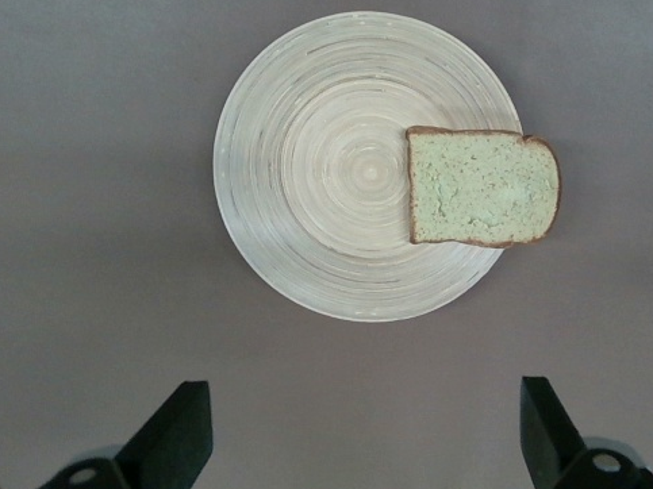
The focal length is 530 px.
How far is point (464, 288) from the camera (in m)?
0.53
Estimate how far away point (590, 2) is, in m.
0.50
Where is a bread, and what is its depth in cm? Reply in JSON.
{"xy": [483, 187], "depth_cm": 48.9}
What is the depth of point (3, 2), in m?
0.50
